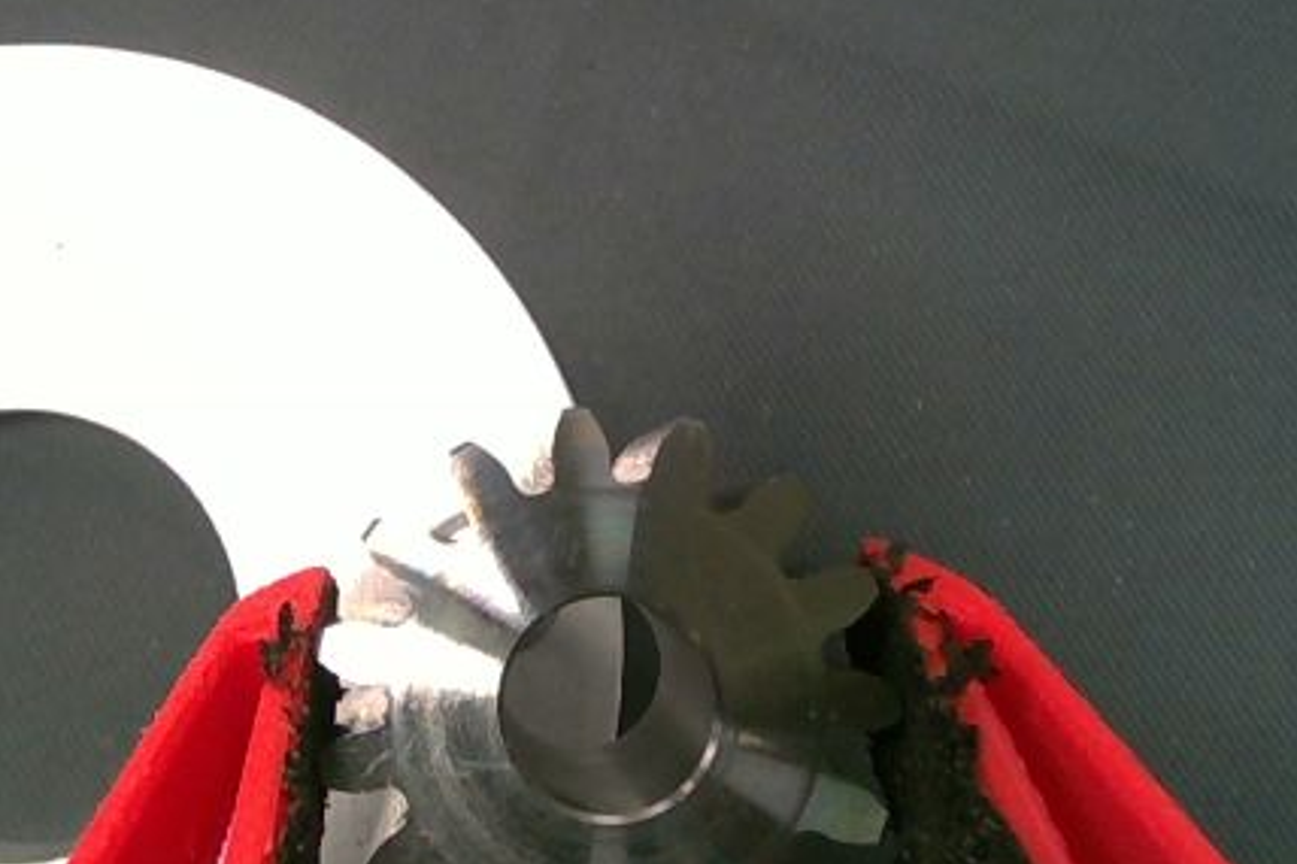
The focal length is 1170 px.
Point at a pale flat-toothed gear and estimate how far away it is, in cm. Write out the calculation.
Pixel: (598, 810)
Edges: (356, 791), (848, 627)
Apparent span = sqrt((848 - 356)^2 + (791 - 627)^2) = 519 px
Actual span ≈ 3.8 cm
Depth = focal length * actual span / apparent span = 1170 * 3.8 / 519 = 8.6 cm
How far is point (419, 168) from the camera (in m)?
0.146
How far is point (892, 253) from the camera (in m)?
0.150
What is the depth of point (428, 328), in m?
0.140
